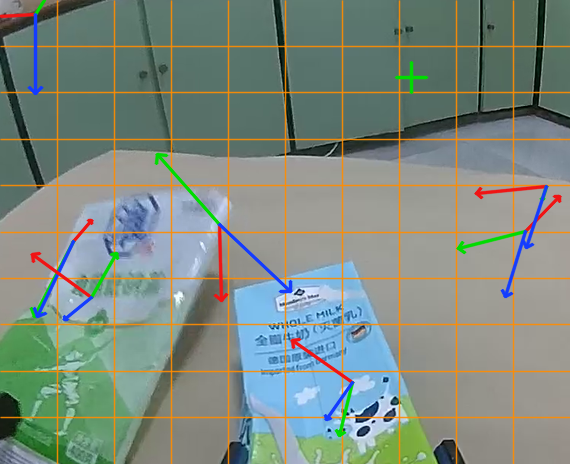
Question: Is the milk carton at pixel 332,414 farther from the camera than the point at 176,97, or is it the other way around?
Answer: The point at 176,97

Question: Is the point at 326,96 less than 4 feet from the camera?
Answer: No

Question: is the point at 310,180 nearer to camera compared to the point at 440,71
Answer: Yes

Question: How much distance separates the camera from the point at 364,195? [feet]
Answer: 1.0 feet

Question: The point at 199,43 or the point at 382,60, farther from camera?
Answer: The point at 382,60

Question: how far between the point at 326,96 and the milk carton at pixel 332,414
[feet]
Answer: 5.3 feet

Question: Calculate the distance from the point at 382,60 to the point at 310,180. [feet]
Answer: 4.9 feet

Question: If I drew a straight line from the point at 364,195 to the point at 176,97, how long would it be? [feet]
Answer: 4.1 feet

